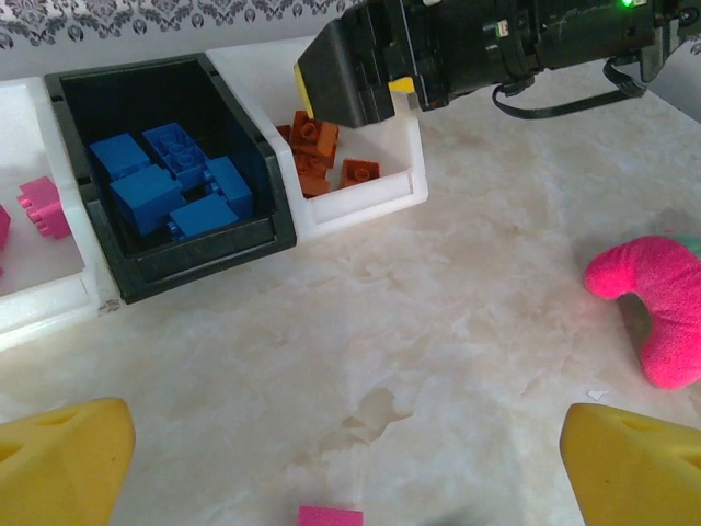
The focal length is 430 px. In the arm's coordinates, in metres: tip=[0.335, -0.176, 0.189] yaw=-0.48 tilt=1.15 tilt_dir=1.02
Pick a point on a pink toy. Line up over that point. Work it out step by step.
Pink toy: at (657, 296)
Spot straight below the gripper: below the image
Gap right in the image: about 0.239 m
Gap up in the image: about 0.143 m
Image right, in the arm's axes = (cos(yaw), sin(yaw)) = (cos(-0.48), sin(-0.48)) = (0.887, -0.462)
Image up, in the arm's axes = (-sin(yaw), cos(yaw)) = (0.462, 0.887)
Move = gap right * image right + gap up * image up = 0.239 * (0.887, -0.462) + 0.143 * (0.462, 0.887) = (0.278, 0.016) m
Target = tip + move = (0.335, -0.176) + (0.278, 0.016) = (0.613, -0.160) m
Distance to move = sqrt(0.278^2 + 0.016^2) = 0.278 m
Lined up before the move (within 0.02 m)? 0.278 >= 0.02, so no
